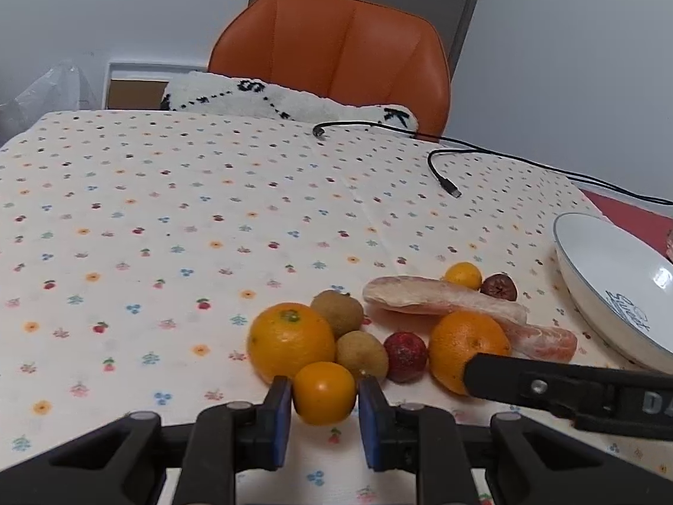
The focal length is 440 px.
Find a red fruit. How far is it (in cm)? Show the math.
Location: (405, 357)
Edge pixels: (403, 332), (410, 382)
Span in the image = √((410 − 403)² + (382 − 332)²) = 50 px
True span ≈ 2.6 cm
Distance from the camera = focal length × true span / span in the image = 440 × 2.6 / 50 = 22.9 cm
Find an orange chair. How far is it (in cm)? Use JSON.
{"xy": [337, 52], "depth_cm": 82.7}
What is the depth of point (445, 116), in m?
0.779
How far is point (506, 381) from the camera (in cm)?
14.5
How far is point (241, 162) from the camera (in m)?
0.375
